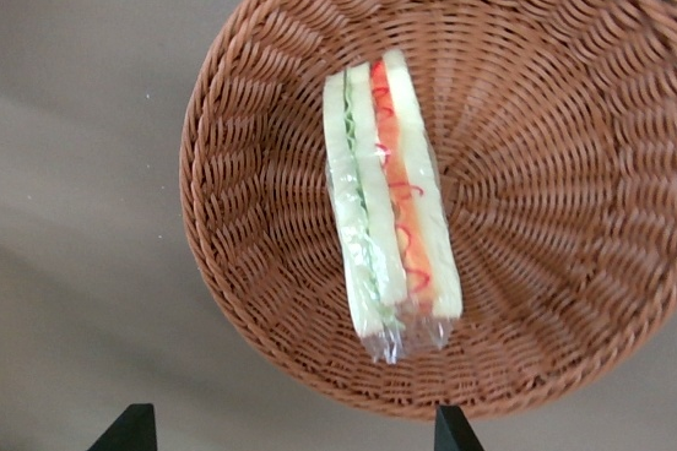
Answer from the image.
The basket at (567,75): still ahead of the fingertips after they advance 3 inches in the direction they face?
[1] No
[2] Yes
2
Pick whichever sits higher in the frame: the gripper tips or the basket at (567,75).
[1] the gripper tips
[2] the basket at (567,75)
2
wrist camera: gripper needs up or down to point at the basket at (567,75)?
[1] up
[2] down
1
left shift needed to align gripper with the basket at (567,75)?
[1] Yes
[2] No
2
